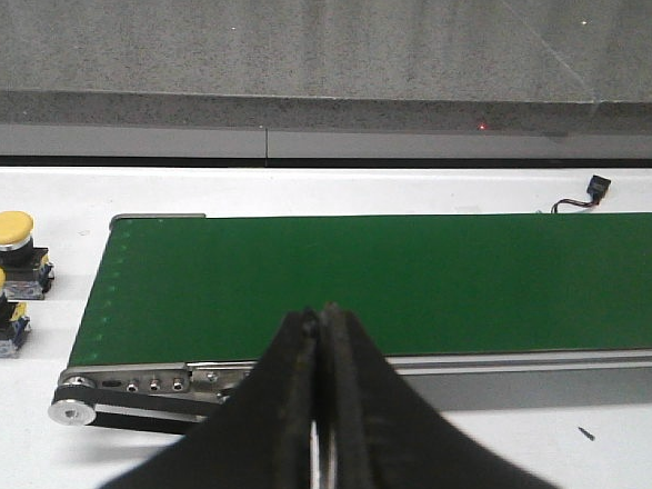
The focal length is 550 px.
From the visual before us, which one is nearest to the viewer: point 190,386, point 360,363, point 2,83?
point 360,363

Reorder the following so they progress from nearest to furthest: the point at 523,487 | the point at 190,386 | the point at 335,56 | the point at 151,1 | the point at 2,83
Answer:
the point at 523,487
the point at 190,386
the point at 2,83
the point at 335,56
the point at 151,1

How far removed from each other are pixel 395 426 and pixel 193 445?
0.025 metres

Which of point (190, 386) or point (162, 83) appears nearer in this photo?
point (190, 386)

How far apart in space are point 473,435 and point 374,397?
1.224 ft

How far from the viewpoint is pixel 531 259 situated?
0.455 m

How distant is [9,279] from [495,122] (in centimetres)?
51.6

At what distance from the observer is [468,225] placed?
1.585 feet

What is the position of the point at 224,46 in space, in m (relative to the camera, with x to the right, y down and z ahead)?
(-0.125, -0.246, 0.672)

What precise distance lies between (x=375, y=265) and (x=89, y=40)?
47.4 cm

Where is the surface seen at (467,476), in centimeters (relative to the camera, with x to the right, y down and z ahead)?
(1.5, 2.4, 5.8)

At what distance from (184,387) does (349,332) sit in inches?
11.40

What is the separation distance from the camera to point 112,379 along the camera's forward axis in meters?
0.355

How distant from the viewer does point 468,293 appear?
422 mm

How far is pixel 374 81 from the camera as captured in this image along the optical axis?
626mm

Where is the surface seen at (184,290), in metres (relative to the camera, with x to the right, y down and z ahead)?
(-0.105, 0.034, 0.408)

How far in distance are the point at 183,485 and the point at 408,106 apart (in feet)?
1.922

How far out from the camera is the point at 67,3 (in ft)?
2.441

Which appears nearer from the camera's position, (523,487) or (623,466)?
(523,487)

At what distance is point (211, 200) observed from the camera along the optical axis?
595mm

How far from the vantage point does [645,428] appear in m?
0.430

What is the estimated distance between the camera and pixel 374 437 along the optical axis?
0.068 metres
